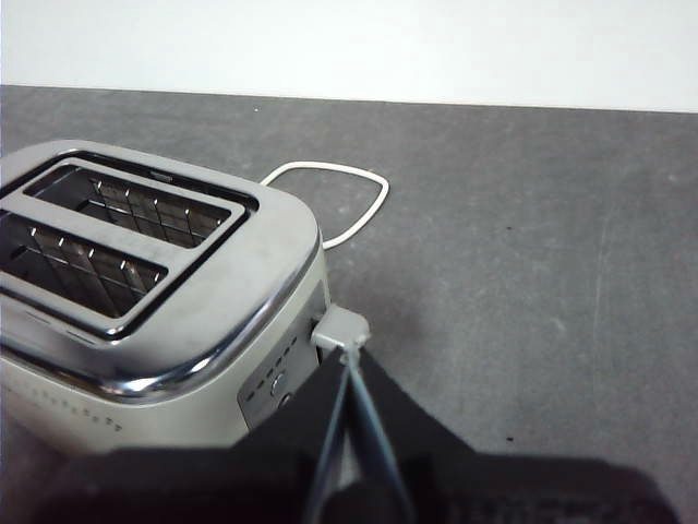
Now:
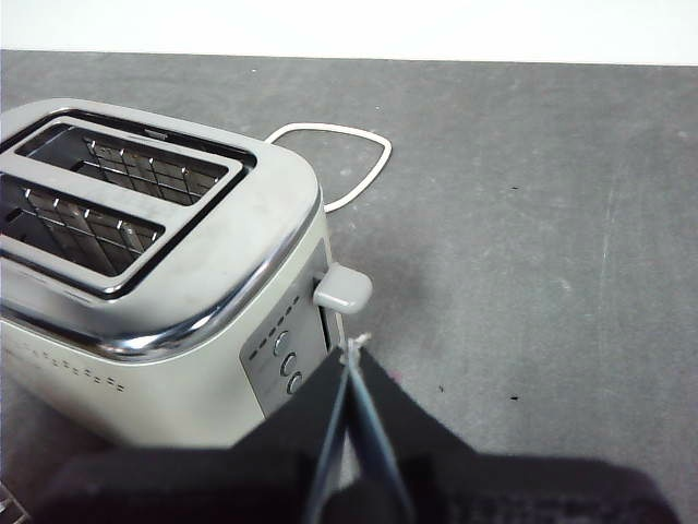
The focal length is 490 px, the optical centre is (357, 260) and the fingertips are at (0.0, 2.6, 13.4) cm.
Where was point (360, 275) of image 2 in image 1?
[356, 316]
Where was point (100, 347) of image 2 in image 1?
[100, 388]
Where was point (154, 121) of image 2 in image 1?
[159, 164]
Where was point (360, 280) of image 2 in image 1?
[357, 320]
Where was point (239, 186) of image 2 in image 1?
[241, 229]
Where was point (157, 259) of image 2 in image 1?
[160, 301]
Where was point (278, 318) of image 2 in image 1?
[276, 359]
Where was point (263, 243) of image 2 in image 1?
[263, 287]
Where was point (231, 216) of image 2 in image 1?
[233, 259]
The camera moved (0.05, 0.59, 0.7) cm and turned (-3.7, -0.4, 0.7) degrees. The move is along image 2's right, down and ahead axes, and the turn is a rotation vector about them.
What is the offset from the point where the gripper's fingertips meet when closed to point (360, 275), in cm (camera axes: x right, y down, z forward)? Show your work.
Match in image 1: (356, 316)
Lens distortion: small
Corrected for the turn = (356, 316) rotated by (3.7, 0.4, -0.7) degrees = (360, 284)
Parallax in y = 284 - 275 = 9 px, too small to triangulate
Depth ≈ 28.5 cm
Right of the camera = (x - centre x) · depth / focal length = (360 - 357) · 28.5 / 490 = 0.2 cm
Down from the camera = (y - centre y) · depth / focal length = (275 - 260) · 28.5 / 490 = 0.9 cm
Offset = (right, down, depth) - fingertips = (0.2, 0.9, 28.5) - (0.0, 2.6, 13.4) = (0.2, -1.7, 15.1) cm
Between the fingers? no
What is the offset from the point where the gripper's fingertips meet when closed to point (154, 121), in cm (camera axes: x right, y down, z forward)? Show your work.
Match in image 1: (159, 164)
Lens distortion: small
Corrected for the turn = (159, 164) rotated by (3.7, 0.4, -0.7) degrees = (159, 133)
Parallax in y = 133 - 121 = 12 px
Pixels from centre = 133 - 260 = -127 px
Depth = (focal length · move down - pixels from centre · move ahead) / parallax = (490 · 0.59 - (-127) · 0.7) / 12 = (289.1 - (-88.9)) / 12 = 378 / 12 = 31.5 cm
Right of the camera = (x - centre x) · depth / focal length = (154 - 357) · 31.5 / 490 = -13.1 cm
Down from the camera = (y - centre y) · depth / focal length = (121 - 260) · 31.5 / 490 = -8.9 cm
Offset = (right, down, depth) - fingertips = (-13.1, -8.9, 31.5) - (0.0, 2.6, 13.4) = (-13.1, -11.5, 18.1) cm
Between the fingers? no
